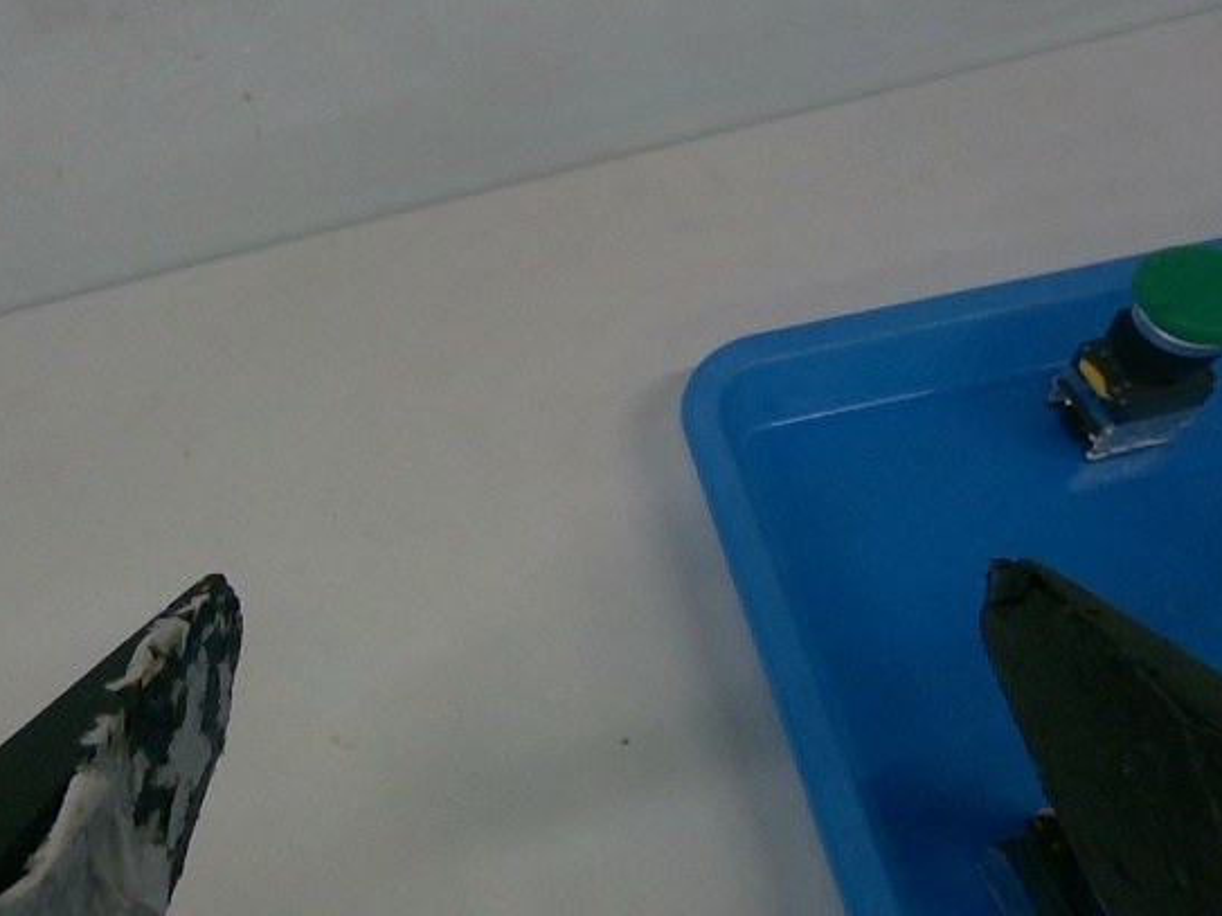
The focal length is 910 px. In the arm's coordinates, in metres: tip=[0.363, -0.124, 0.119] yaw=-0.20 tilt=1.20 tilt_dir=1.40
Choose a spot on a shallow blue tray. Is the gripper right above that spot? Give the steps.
Shallow blue tray: pixel (883, 453)
Going straight down, the gripper lands at: (643, 910)
Error right in the image ~ 0.101 m
Error up in the image ~ 0.147 m
Image right, in the arm's axes = (cos(yaw), sin(yaw)) = (cos(-0.20), sin(-0.20)) = (0.980, -0.199)
Image up, in the arm's axes = (-sin(yaw), cos(yaw)) = (0.199, 0.980)
Move = error right * image right + error up * image up = 0.101 * (0.980, -0.199) + 0.147 * (0.199, 0.980) = (0.128, 0.124) m
Goal = tip + move = (0.363, -0.124) + (0.128, 0.124) = (0.491, 0.000) m
Distance to move = sqrt(0.128**2 + 0.124**2) = 0.178 m
Lined up (within 0.02 m)? 0.178 >= 0.02, so no
